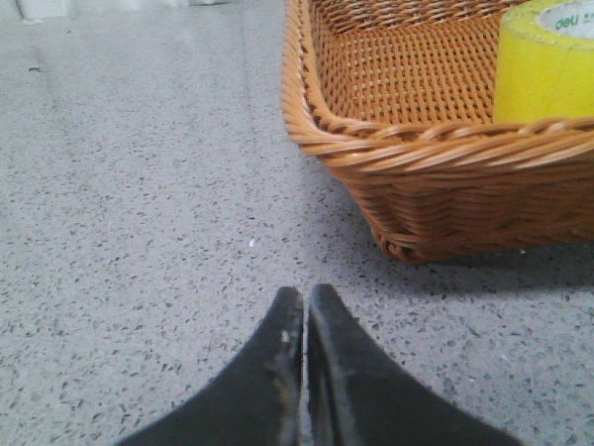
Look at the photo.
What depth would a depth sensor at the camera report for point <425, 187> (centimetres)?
Depth: 14.6 centimeters.

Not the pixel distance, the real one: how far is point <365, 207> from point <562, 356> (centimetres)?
It comes to 7.7 centimeters.

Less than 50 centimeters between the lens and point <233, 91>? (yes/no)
Yes.

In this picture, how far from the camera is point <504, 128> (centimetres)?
That's 13.4 centimeters.

